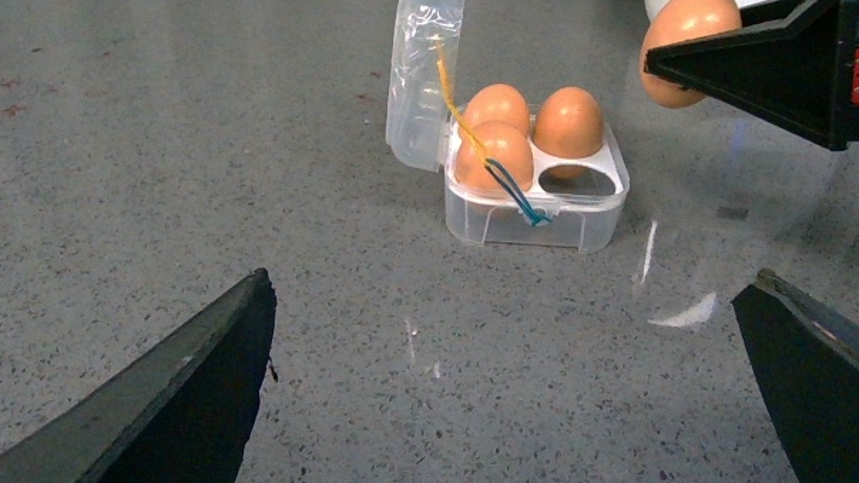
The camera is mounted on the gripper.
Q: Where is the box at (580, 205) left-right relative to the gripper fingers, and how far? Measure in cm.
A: Right by 5.6 cm
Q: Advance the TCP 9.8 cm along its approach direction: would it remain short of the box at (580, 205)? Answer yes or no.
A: Yes
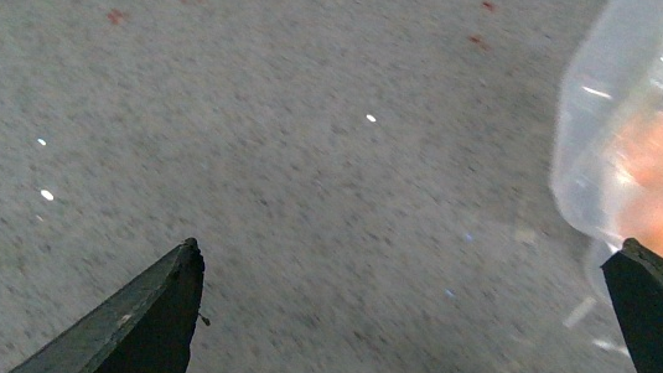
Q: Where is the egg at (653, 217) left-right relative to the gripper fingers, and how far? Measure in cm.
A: Right by 10.6 cm
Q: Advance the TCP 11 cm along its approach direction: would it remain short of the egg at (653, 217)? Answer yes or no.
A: No
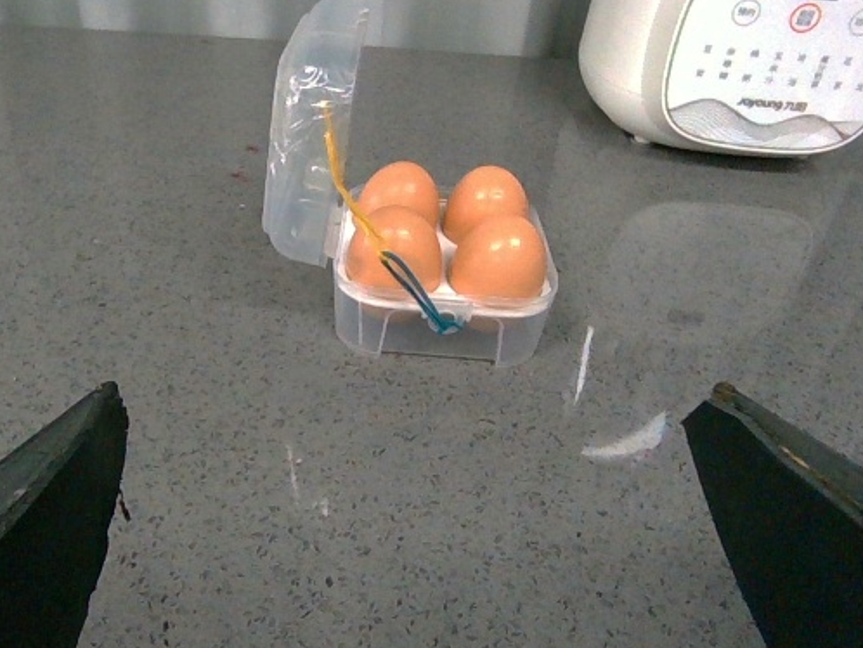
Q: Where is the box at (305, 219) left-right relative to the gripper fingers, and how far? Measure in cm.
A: Left by 2.5 cm
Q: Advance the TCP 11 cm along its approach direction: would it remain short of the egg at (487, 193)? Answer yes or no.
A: Yes
